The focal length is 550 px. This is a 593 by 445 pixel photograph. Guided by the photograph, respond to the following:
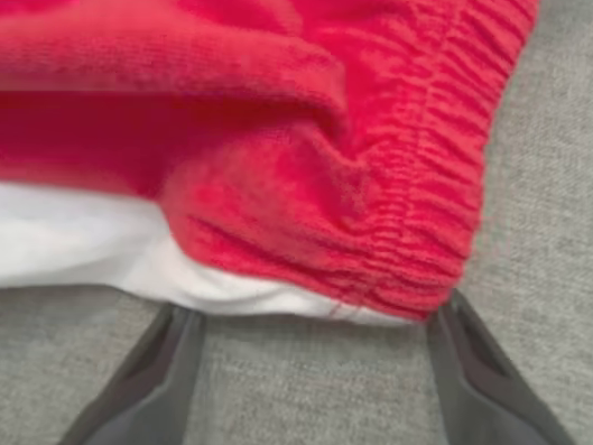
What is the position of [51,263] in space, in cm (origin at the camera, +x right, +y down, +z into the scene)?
(-4.5, 0.8, 10.2)

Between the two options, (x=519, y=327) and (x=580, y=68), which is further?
(x=580, y=68)

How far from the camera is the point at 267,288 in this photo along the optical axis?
0.308 feet

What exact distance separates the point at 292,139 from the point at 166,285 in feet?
0.115

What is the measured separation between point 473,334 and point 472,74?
0.048 m

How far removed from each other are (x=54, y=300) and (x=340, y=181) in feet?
0.216

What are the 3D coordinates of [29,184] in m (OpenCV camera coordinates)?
(-0.050, -0.007, 0.103)

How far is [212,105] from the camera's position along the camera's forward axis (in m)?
0.089

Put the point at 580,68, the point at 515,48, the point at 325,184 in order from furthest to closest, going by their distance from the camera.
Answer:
the point at 580,68
the point at 515,48
the point at 325,184

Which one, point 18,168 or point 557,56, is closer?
point 18,168

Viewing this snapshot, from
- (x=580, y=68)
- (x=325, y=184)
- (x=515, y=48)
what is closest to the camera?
(x=325, y=184)

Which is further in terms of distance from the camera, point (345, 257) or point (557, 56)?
point (557, 56)

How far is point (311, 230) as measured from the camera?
0.088 metres

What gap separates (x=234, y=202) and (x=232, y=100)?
16 millimetres

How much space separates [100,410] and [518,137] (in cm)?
10.5

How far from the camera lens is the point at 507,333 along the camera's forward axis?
0.108 metres

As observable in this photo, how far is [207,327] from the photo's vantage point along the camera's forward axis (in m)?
0.109

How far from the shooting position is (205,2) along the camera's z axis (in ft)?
0.309

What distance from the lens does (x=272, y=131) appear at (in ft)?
0.289

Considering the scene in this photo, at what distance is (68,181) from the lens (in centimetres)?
10.2

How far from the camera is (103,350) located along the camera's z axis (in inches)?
4.26

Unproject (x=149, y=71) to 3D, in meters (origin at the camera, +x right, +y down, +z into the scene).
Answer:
(-0.021, -0.022, 0.082)
